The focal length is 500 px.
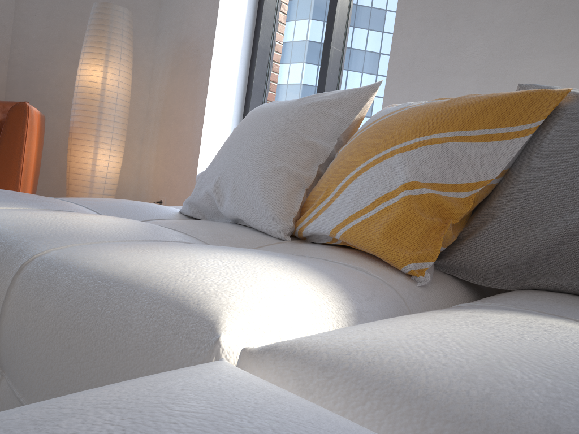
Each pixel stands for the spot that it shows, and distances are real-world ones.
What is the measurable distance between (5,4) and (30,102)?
0.68 metres

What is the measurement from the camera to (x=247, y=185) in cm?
125

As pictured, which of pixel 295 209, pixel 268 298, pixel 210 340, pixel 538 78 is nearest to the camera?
pixel 210 340

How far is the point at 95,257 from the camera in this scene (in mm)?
672

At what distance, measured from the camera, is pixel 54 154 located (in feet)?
11.9

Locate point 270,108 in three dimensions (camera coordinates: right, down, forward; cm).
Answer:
(-5, -30, 139)

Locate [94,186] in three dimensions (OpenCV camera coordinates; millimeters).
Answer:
(-1236, -191, 3172)

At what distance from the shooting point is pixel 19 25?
11.6ft

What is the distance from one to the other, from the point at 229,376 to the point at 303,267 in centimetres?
42

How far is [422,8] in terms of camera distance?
2.32 metres

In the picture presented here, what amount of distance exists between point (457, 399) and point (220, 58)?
322 centimetres

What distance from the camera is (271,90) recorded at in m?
3.52

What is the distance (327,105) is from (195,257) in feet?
2.44

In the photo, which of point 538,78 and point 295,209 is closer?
point 295,209

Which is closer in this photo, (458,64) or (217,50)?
(458,64)

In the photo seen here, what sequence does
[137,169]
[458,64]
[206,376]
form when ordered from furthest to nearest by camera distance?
[137,169] > [458,64] > [206,376]

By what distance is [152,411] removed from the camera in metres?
0.23

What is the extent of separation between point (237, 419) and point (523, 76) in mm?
2141

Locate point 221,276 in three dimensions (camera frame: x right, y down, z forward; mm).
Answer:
(-78, 69, 581)

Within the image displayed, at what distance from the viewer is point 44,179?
3.63 m

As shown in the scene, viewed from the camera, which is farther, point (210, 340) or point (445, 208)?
point (445, 208)

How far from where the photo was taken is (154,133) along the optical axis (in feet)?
11.8

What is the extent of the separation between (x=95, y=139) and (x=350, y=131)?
2.30 meters
